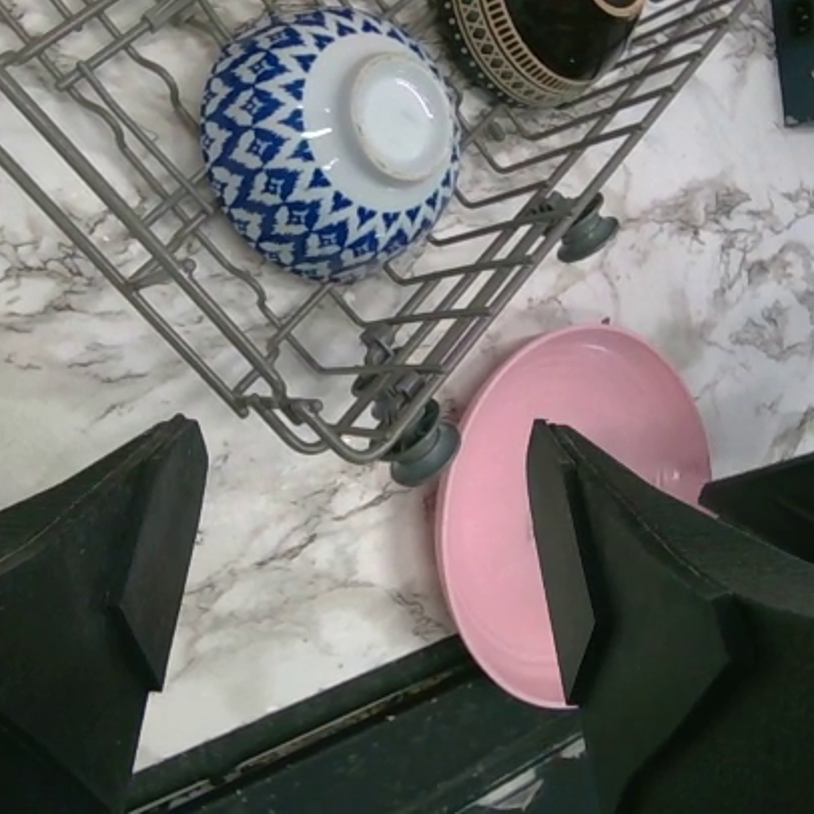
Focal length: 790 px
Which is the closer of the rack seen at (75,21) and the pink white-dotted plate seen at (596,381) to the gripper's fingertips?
The rack

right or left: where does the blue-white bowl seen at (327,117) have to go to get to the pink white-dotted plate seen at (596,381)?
Right

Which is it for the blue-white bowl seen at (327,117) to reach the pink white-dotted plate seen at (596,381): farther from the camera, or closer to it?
Farther

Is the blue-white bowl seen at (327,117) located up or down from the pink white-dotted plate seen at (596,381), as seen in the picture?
Up

